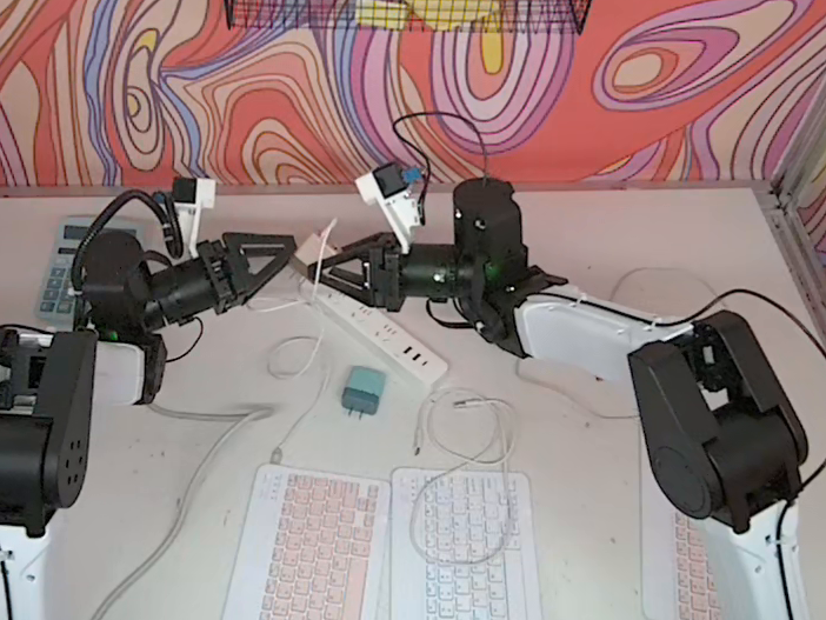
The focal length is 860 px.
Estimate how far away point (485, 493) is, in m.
0.93
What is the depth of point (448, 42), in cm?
110.5
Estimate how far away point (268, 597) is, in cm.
86.7
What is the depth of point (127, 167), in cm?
123.7
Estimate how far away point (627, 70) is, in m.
1.13
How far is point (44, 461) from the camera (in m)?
0.57
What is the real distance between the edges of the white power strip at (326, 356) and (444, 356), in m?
0.14
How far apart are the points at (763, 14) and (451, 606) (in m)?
0.79
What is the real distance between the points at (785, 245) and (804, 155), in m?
0.13
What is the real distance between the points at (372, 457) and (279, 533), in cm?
13.6
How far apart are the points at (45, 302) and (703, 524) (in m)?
0.80
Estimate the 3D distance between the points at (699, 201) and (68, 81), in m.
0.90
